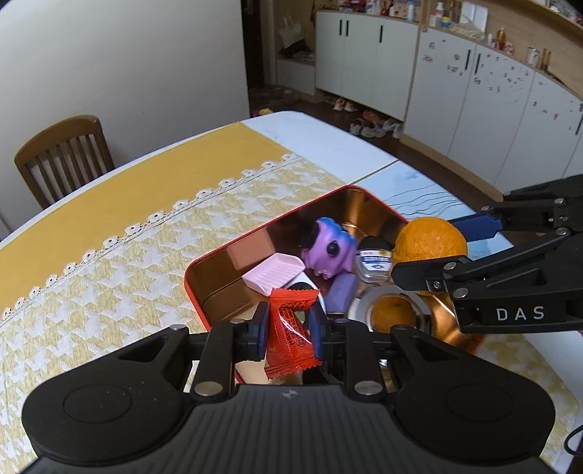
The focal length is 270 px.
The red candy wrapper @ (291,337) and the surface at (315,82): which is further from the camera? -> The surface at (315,82).
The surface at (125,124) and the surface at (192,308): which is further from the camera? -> The surface at (125,124).
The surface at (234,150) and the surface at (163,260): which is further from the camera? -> The surface at (234,150).
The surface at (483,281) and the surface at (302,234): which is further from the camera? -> The surface at (302,234).
